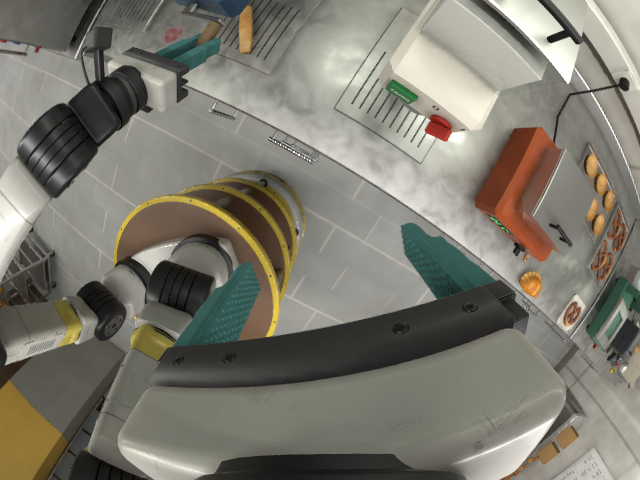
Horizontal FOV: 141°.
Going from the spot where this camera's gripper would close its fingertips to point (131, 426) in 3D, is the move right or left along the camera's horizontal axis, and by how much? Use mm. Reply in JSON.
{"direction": "left", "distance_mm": 56}

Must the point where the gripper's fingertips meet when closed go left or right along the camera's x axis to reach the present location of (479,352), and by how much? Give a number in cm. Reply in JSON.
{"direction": "right", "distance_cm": 3.0}

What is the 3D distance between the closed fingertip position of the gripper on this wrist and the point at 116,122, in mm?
254

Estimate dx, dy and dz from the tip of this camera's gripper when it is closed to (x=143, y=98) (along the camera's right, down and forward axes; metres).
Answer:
(-0.205, -0.174, 0.030)

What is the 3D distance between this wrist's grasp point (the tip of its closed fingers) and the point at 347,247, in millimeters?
1402

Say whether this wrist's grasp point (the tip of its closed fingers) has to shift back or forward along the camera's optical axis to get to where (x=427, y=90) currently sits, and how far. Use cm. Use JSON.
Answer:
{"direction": "forward", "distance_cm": 7.9}

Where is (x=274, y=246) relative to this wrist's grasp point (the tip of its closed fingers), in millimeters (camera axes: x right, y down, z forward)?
(-159, 8, 682)

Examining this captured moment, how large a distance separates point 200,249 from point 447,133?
1.744 ft

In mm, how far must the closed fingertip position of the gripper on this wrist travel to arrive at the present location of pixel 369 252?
1433

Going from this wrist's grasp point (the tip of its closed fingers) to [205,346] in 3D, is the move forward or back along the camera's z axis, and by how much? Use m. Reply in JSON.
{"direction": "back", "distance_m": 0.108}

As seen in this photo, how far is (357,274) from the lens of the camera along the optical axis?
1.635 m

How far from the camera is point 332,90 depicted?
1.714 feet

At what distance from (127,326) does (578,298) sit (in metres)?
3.202

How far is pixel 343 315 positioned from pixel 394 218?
746mm

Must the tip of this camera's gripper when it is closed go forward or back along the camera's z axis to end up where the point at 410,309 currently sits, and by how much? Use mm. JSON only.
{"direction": "back", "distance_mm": 115}

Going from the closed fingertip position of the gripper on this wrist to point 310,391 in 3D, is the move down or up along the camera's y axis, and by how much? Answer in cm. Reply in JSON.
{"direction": "down", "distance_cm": 2.0}

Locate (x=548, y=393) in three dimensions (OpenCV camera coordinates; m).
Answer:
(0.043, 0.029, 0.029)

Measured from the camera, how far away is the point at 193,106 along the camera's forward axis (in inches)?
51.57

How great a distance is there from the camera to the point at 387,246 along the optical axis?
1570 mm

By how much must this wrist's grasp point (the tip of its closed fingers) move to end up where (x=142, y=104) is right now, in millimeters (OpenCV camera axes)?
(-210, -170, 36)
